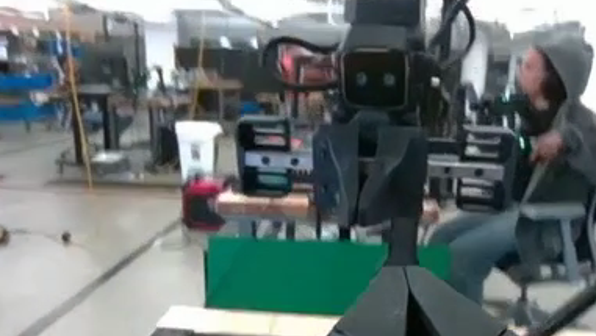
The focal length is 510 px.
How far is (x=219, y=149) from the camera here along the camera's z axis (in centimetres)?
547.1

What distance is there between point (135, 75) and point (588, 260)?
485.8 centimetres

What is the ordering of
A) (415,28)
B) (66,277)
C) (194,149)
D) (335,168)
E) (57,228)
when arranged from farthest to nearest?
(194,149), (57,228), (66,277), (415,28), (335,168)

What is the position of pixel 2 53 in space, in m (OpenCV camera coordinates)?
(-2.982, -1.149, 5.617)

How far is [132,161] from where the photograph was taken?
5.862 meters

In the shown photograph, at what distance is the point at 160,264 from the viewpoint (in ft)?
11.615

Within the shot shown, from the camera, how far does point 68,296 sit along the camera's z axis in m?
3.077

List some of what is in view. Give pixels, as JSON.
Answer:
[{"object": "person", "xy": [543, 136]}]

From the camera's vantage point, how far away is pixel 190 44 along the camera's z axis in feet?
18.128

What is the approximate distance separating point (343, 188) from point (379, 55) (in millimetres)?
90

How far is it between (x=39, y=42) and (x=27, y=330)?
3.847 meters

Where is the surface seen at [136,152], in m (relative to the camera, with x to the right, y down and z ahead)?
(-1.770, -0.163, 5.922)

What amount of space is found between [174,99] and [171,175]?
2.706 feet

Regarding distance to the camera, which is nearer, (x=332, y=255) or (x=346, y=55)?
(x=346, y=55)

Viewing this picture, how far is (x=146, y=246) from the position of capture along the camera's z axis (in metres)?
3.905

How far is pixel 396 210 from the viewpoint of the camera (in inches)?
12.67

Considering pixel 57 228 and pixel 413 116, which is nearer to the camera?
pixel 413 116

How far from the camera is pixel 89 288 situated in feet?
10.418
